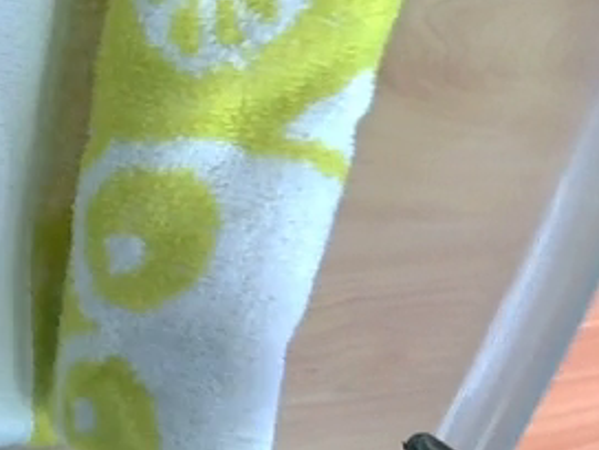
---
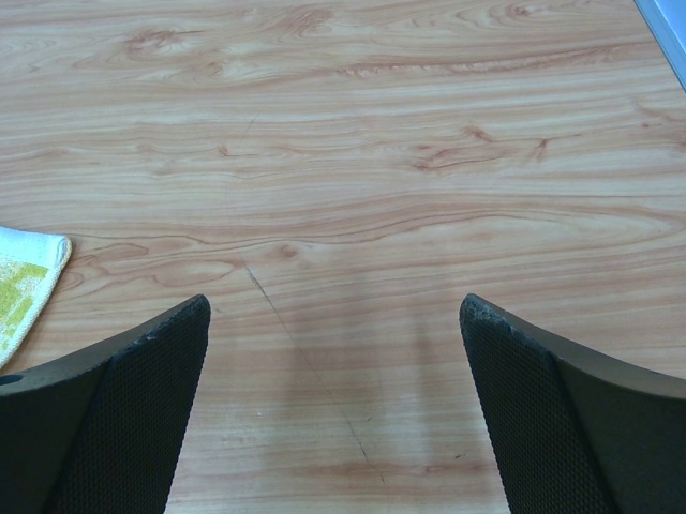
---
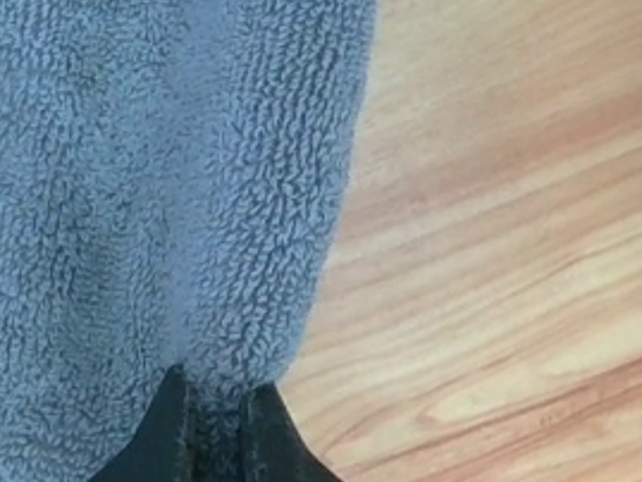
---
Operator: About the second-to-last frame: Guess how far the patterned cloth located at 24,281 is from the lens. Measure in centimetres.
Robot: 22.1
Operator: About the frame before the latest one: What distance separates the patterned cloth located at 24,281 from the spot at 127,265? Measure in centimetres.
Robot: 5.4
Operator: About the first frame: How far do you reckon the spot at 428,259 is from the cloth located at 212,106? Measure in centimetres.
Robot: 12.4
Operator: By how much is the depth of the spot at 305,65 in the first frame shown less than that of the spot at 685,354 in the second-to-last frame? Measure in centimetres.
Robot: 5.7
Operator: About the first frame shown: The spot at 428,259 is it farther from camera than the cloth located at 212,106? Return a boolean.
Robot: True
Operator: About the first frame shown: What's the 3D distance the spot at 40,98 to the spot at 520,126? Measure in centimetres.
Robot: 14.8
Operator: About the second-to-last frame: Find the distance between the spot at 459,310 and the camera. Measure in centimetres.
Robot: 21.2
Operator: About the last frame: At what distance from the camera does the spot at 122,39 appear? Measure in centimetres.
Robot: 15.6
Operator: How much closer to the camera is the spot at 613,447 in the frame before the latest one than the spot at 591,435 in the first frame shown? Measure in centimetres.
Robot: 25.4
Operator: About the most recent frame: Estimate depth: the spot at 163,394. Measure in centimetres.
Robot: 13.1
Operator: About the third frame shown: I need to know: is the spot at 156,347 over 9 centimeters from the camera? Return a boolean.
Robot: True
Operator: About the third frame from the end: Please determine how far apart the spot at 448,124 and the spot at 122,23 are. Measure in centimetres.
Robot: 11.8
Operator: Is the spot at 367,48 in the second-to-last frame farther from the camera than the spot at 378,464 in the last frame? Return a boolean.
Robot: True
